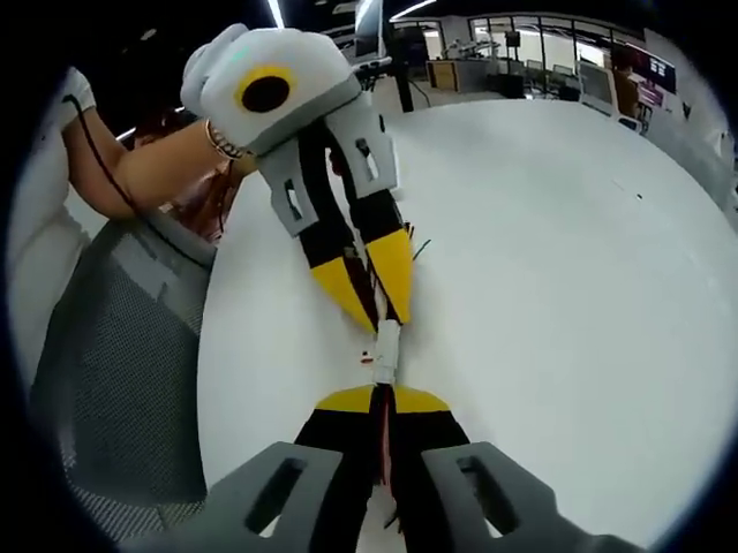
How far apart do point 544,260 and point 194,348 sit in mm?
358

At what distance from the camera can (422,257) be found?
0.661 ft

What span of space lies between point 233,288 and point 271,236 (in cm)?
8.1

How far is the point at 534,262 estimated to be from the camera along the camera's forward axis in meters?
0.170

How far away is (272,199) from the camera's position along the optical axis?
138 mm

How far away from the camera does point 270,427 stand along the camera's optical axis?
0.454 ft

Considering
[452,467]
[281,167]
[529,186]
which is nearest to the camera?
[452,467]

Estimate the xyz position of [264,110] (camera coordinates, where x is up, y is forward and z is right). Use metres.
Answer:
(0.084, 0.088, -0.055)

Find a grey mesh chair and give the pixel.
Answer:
(104, 346)

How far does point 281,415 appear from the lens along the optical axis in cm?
14.3

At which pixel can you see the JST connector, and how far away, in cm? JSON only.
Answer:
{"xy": [388, 346], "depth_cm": 13.3}

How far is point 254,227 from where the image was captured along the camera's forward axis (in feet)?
1.015

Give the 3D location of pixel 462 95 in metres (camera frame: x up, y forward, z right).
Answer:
(3.280, 3.187, 1.505)

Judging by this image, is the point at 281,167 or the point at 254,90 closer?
the point at 254,90

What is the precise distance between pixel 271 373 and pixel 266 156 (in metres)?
0.157

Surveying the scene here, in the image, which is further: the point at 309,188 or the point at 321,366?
the point at 321,366

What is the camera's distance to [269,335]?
0.189 m

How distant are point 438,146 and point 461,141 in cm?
4.6

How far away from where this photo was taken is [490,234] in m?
0.199
